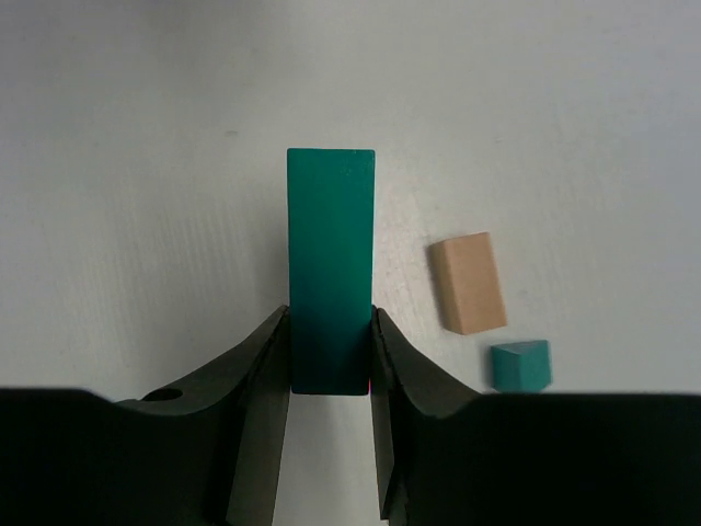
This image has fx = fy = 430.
| width across the teal slab at (330, 181) | 0.024 m |
| the teal slab at (330, 181) longest visible dimension | 0.073 m |
| farther object (the teal slab at (330, 181) | the tan block) | the tan block |
| depth at the teal cube at (519, 364) | 0.218 m |
